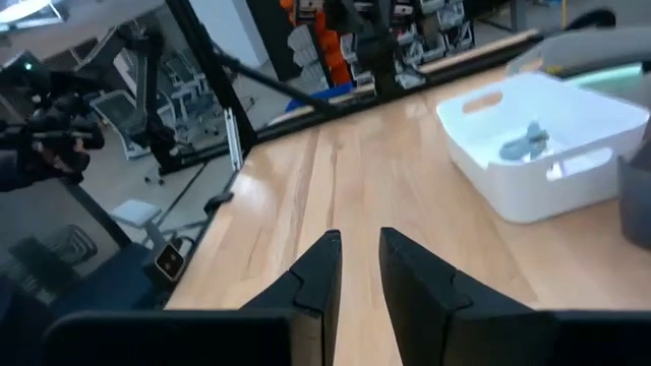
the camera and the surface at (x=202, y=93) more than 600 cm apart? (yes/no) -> No
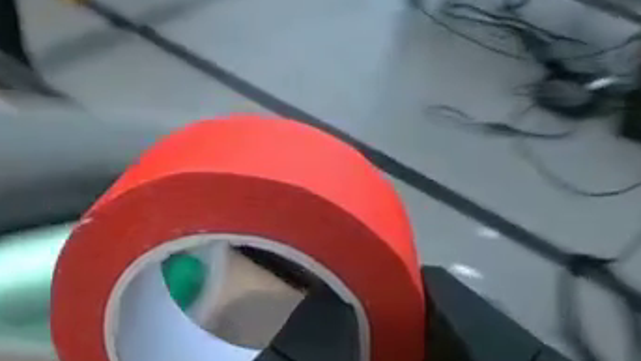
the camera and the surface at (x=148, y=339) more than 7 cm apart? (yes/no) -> Yes
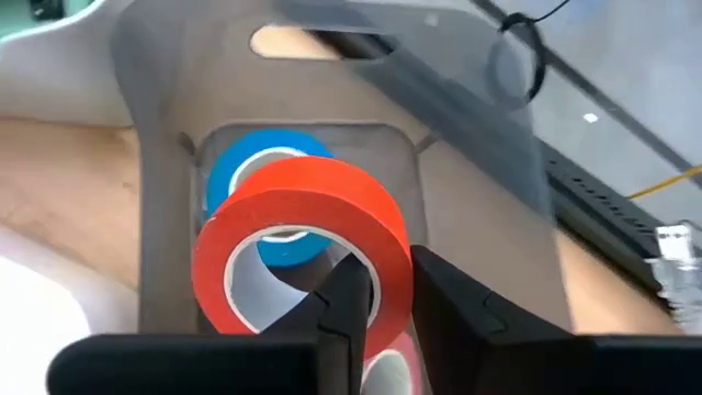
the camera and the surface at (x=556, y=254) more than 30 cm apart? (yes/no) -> No
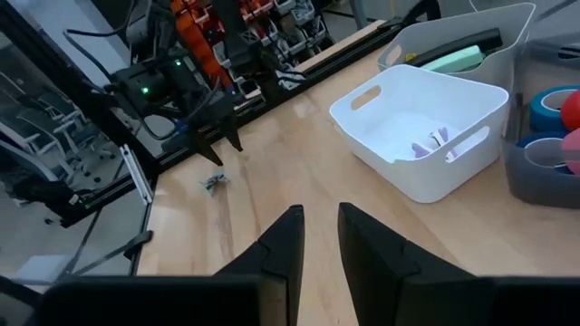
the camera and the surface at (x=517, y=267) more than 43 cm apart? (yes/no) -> No
